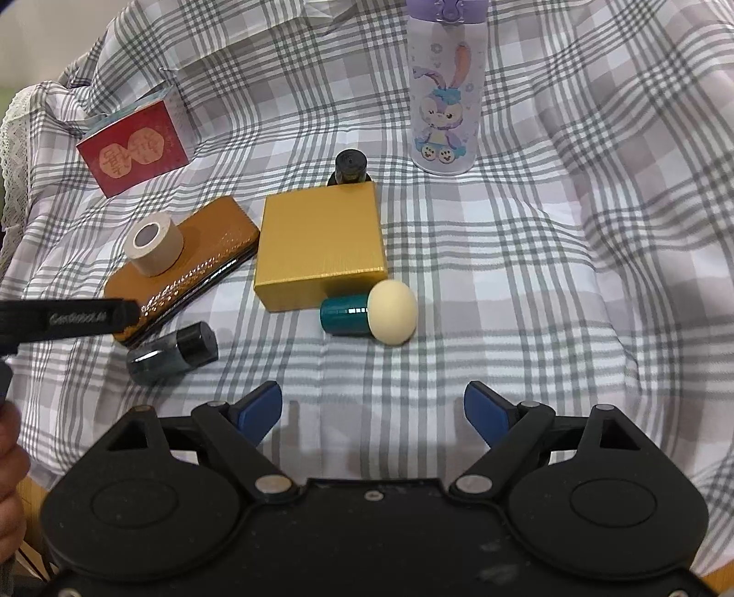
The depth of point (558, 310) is 20.2 centimeters.
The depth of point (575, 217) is 24.7 centimeters.
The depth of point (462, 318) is 21.7 centimeters.
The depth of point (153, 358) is 19.7 centimeters.
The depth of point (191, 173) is 33.9 centimeters.
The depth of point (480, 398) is 11.4 centimeters.
